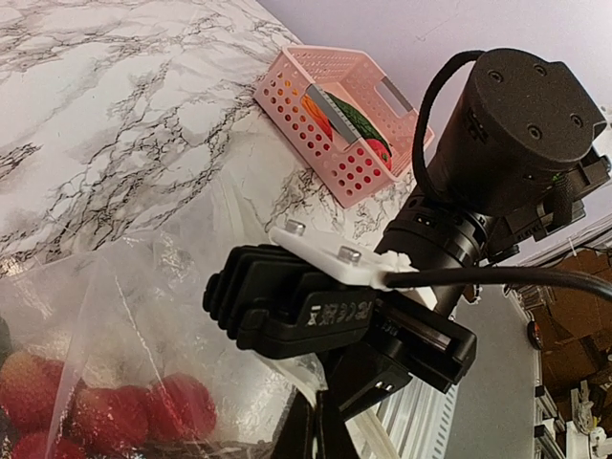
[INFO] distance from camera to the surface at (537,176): 9.8 cm.
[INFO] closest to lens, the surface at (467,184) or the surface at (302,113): The surface at (467,184).
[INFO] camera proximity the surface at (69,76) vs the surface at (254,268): The surface at (254,268).
